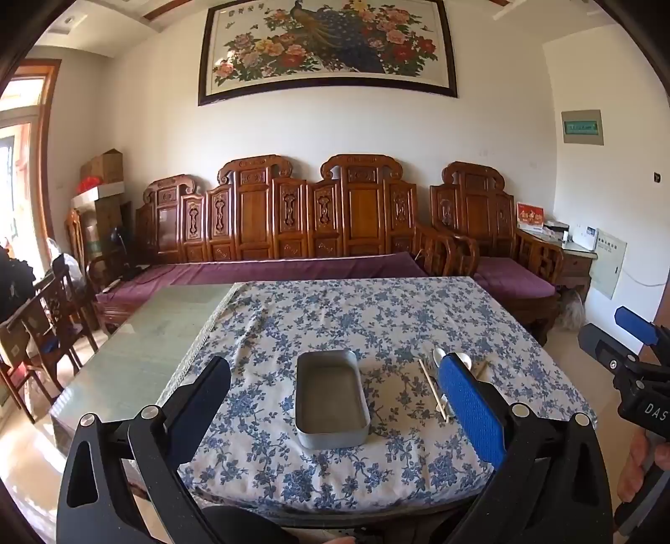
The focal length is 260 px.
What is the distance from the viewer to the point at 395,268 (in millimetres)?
1373

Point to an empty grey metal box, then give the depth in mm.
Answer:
(330, 397), 483 mm

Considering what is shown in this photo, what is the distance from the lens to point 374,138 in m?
1.47

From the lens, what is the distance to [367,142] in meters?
1.48

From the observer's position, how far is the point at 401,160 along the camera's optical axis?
151.6 centimetres

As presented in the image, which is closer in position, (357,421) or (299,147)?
(357,421)

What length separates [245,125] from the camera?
1.42 metres

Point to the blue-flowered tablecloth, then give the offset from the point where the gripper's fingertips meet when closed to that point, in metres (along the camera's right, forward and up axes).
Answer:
(335,317), offset (0.001, 0.628, -0.063)

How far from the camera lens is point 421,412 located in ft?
1.42

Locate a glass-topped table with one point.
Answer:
(138, 347)

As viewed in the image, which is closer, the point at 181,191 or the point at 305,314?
the point at 305,314

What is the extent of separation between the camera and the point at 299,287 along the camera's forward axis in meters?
0.95

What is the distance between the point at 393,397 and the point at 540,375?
1.296 feet

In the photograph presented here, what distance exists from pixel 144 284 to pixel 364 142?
1653 mm

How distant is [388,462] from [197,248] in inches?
68.68

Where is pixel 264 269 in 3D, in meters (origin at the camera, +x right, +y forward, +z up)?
(-0.405, 1.453, 0.087)

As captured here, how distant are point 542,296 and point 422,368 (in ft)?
3.55

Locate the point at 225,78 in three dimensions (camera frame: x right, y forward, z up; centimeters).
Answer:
(-76.6, 124.0, 143.8)

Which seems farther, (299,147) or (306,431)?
(299,147)

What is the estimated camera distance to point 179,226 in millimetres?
1594
